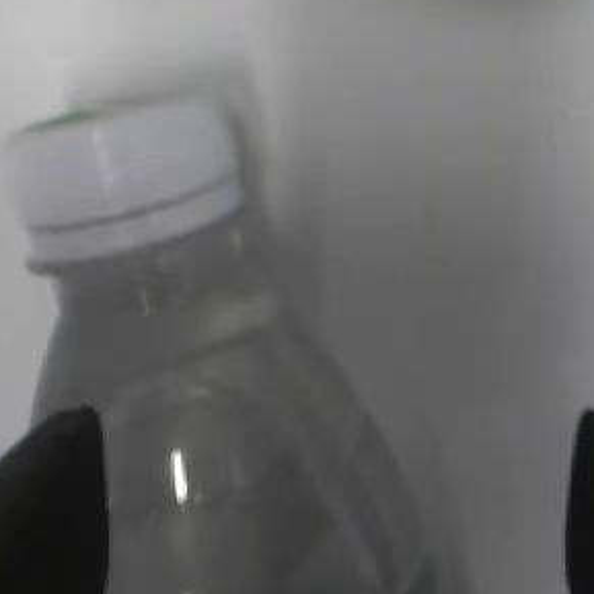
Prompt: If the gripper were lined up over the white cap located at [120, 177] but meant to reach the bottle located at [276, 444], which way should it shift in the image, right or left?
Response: Right

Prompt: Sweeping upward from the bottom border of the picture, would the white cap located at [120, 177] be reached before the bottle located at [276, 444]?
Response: No

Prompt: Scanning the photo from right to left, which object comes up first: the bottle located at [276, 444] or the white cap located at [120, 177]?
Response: The bottle

